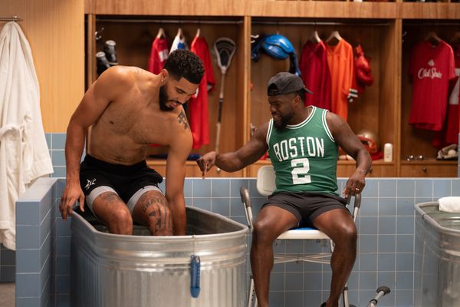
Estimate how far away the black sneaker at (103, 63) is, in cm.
610.2
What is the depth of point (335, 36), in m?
6.723
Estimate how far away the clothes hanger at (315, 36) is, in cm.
668.0
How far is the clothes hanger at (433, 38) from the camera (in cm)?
674.2
